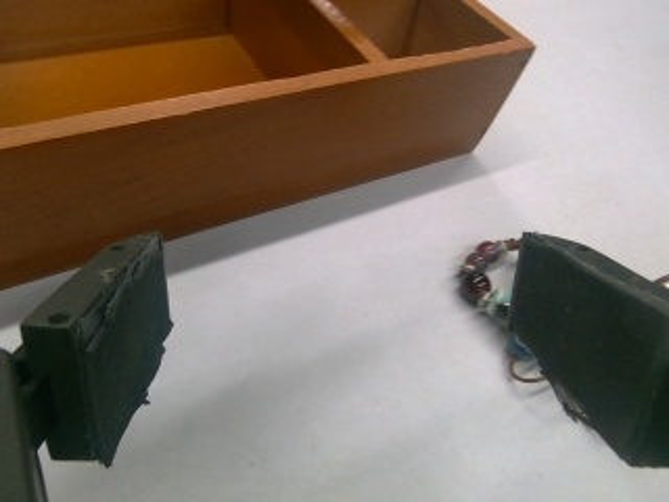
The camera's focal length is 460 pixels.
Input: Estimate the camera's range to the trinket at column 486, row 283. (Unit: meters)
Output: 0.152 m
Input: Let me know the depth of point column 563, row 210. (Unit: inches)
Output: 7.7 in
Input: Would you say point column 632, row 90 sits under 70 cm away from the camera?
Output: yes
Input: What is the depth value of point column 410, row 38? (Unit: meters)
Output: 0.209 m
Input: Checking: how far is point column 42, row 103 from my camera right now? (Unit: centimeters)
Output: 17.2 cm
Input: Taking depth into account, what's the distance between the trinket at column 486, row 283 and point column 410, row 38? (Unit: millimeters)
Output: 122 mm
